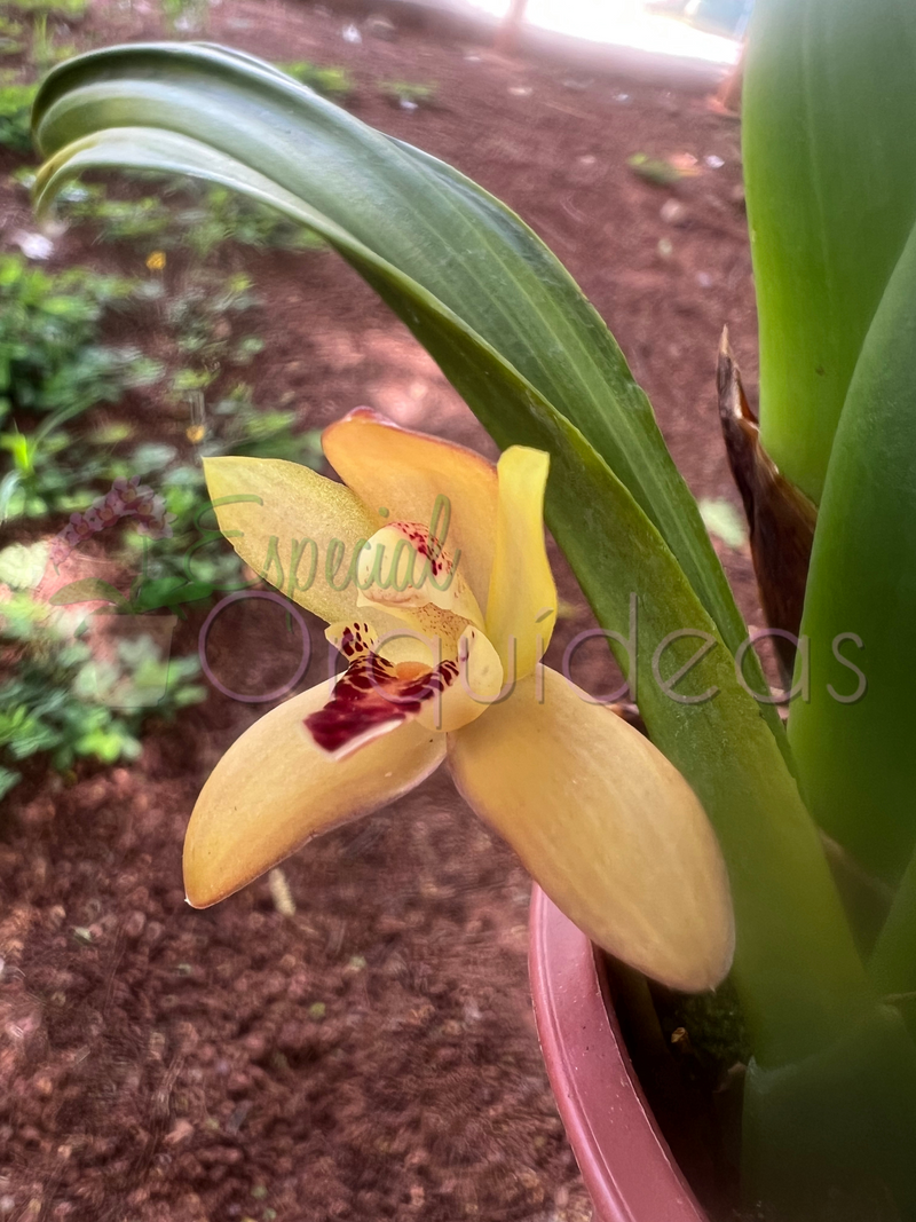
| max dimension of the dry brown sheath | 4.9cm. |
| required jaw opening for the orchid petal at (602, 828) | 1.7cm. |
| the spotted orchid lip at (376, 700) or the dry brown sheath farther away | The dry brown sheath. |
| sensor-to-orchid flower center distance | 11.8cm. |
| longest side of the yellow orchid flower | 7.4cm. |
